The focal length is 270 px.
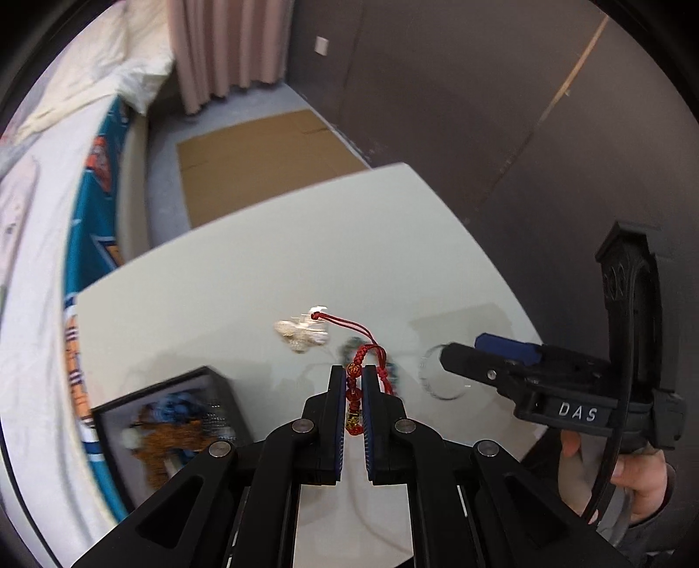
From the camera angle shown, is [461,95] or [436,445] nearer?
[436,445]

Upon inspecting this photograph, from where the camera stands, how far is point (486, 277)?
271 mm

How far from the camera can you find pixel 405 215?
0.935 feet

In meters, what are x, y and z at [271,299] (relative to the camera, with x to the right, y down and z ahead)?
(-0.068, -0.003, 0.222)

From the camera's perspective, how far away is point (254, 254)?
235 millimetres

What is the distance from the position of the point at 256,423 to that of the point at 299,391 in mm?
42

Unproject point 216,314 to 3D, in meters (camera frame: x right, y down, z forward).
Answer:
(-0.114, 0.009, 0.207)

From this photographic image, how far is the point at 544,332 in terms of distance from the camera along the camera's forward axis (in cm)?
58.3

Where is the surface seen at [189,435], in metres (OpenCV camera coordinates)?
(-0.106, 0.086, 0.137)

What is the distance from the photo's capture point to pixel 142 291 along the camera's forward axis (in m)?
0.198

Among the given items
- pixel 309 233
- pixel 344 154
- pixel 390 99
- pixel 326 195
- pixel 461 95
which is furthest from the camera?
pixel 344 154

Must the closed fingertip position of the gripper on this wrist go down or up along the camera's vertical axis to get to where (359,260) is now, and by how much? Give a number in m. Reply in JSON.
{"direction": "up", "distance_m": 0.076}

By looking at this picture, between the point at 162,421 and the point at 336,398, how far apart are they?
5.63 inches

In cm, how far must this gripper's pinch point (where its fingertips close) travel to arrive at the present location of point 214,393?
7.8

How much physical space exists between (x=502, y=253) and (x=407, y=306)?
1.773 feet

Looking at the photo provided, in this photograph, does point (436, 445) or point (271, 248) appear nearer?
point (436, 445)

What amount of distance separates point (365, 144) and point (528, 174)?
668 mm

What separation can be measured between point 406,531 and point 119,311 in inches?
12.66

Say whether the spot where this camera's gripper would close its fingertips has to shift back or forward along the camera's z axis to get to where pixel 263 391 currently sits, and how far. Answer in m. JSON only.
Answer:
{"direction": "forward", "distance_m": 0.062}

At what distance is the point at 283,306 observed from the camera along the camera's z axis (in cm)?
22.1

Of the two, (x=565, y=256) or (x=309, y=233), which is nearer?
(x=309, y=233)

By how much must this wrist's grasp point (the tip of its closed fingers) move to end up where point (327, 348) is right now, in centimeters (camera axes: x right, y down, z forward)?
(-1.9, 0.2, 8.5)

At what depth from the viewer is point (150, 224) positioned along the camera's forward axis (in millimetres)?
710

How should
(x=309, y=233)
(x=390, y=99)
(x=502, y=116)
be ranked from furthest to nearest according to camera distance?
(x=390, y=99), (x=502, y=116), (x=309, y=233)

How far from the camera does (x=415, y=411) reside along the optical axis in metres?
0.206

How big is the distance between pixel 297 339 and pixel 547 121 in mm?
626

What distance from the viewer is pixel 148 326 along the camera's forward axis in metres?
0.188
